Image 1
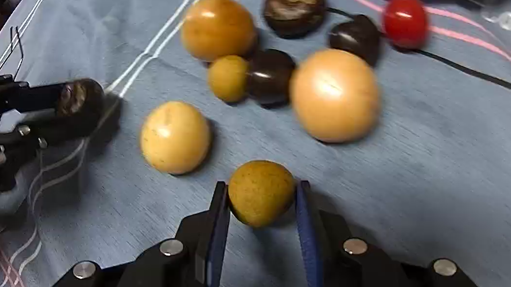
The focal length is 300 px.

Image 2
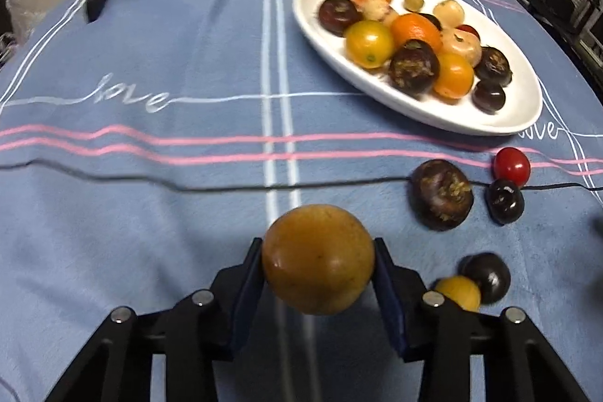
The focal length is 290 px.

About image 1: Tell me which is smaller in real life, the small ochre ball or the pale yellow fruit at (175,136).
The small ochre ball
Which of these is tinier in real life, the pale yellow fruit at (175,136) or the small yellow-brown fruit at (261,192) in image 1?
The small yellow-brown fruit
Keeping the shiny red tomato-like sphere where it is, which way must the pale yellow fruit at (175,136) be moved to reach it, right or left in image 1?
Right
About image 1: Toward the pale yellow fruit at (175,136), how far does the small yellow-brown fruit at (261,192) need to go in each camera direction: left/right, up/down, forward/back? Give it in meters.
Left by 0.043 m; up by 0.019 m; forward by 0.029 m
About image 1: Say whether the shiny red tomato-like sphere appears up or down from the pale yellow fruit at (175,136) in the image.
Up
